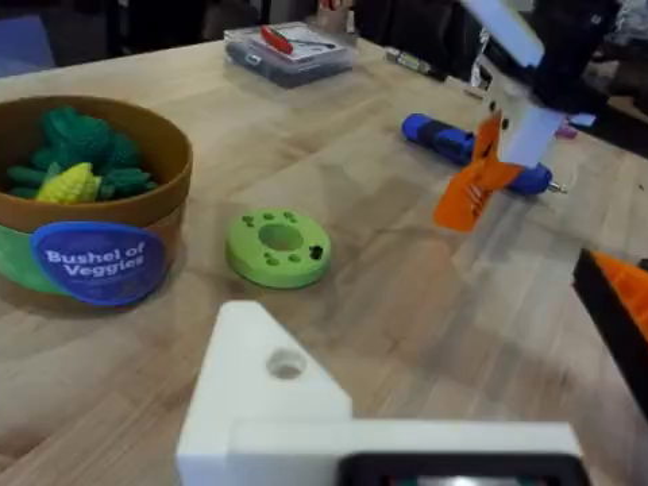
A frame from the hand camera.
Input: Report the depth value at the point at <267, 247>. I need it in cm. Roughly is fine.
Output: Somewhere near 43 cm.
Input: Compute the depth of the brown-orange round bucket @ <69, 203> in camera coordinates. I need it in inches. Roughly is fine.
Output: 11 in, roughly.
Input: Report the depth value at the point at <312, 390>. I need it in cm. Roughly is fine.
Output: The camera is 10 cm from the point at <312, 390>.
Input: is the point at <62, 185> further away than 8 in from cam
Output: yes
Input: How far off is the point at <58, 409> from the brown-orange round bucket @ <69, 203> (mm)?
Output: They're about 116 mm apart.
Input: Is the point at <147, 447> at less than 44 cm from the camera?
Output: yes
